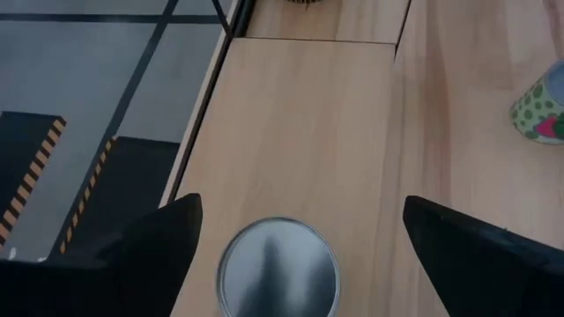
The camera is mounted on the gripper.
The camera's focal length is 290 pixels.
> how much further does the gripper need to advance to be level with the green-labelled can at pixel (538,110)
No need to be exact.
17 centimeters
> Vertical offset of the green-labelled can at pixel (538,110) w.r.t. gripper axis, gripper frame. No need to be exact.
up 1 centimeter
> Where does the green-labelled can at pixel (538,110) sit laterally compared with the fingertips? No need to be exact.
right 23 centimeters
